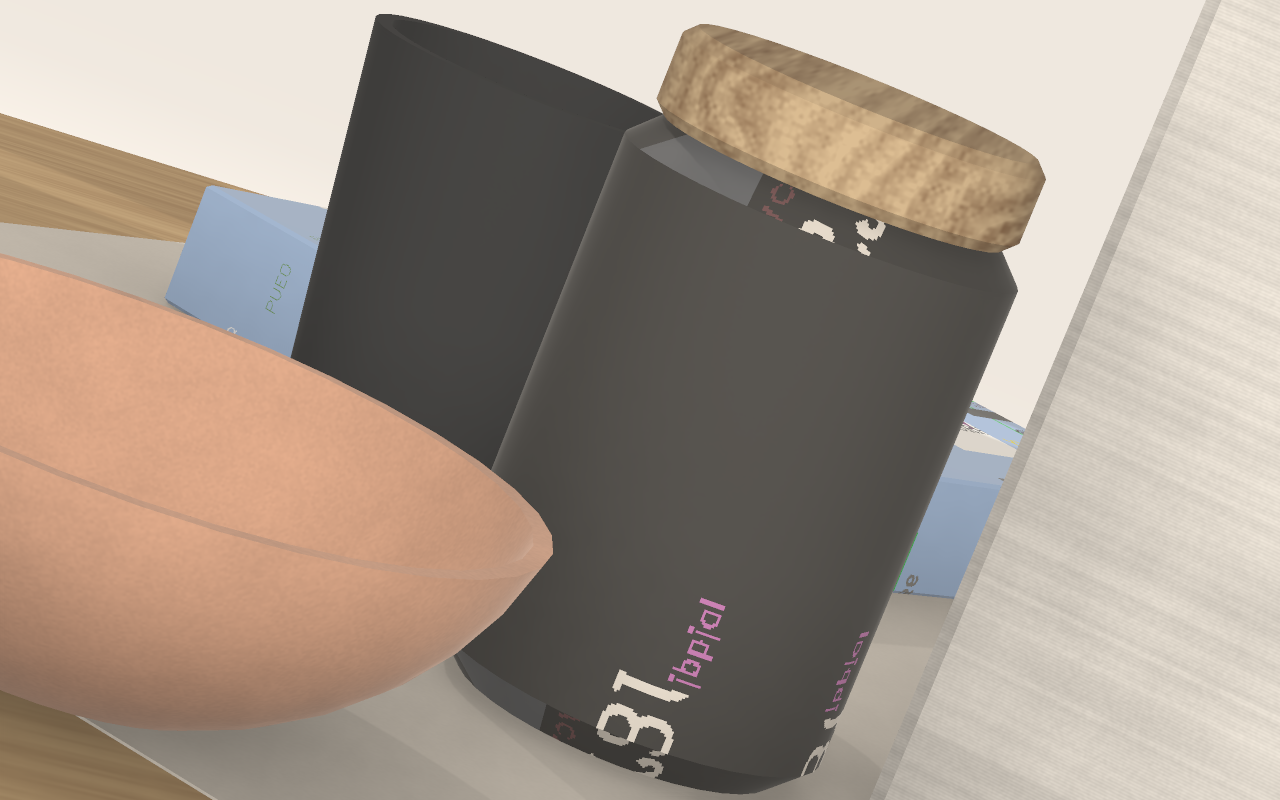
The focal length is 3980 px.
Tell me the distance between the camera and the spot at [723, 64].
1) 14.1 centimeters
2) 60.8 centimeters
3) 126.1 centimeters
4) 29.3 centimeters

2

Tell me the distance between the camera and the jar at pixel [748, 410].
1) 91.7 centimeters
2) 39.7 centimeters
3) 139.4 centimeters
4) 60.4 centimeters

4

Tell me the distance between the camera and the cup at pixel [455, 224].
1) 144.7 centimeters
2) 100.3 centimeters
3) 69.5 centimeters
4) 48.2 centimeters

3

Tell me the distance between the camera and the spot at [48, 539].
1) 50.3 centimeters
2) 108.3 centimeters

1

